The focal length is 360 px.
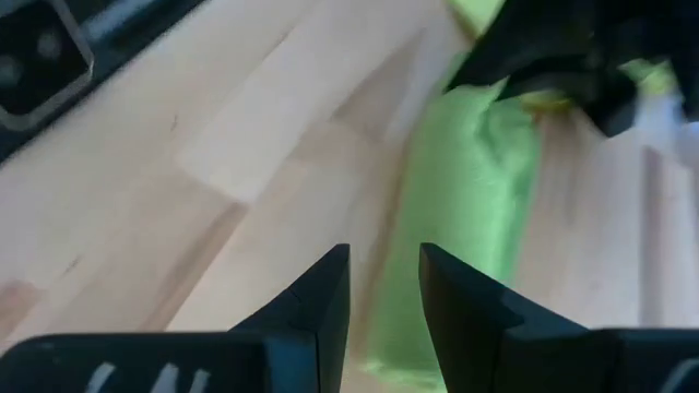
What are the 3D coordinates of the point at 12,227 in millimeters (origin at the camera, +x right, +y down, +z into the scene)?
(-133, 12, 139)

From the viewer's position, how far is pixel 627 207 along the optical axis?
24.0cm

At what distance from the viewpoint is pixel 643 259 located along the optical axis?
22.4 cm

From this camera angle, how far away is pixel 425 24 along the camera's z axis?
0.262 m

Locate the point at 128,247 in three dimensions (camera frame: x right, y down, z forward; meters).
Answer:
(-0.093, 0.021, 0.147)

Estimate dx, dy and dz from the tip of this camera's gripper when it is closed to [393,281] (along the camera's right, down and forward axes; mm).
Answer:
(9, 20, 54)

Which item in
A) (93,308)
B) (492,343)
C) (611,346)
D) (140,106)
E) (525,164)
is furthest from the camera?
(525,164)

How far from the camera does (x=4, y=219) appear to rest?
13.9cm

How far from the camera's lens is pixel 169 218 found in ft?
0.513

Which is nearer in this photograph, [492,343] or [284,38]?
[492,343]

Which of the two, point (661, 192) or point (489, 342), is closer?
point (489, 342)

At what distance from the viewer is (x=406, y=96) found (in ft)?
0.742

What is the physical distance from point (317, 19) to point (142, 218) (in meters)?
0.165

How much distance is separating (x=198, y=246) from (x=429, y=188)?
112mm

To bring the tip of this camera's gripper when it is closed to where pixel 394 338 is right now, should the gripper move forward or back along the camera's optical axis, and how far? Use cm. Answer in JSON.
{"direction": "forward", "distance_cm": 3.8}

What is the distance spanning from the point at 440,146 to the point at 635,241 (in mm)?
154

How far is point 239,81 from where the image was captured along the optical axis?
0.196 meters

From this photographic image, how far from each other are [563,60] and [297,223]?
177 mm

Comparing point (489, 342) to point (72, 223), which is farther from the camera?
point (72, 223)

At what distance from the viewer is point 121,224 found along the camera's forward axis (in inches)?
5.90

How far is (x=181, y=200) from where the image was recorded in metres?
0.161

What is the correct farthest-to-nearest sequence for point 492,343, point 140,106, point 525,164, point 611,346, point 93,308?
point 525,164, point 140,106, point 93,308, point 492,343, point 611,346

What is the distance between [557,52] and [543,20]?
21 millimetres

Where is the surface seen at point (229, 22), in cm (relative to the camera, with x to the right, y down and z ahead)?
(-7.2, -10.6, 21.2)

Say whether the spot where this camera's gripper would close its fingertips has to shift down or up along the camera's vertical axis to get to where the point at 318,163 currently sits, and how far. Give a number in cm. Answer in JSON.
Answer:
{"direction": "up", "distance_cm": 3.7}

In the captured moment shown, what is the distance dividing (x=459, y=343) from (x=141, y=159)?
0.157 meters

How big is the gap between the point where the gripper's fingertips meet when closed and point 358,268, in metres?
0.064
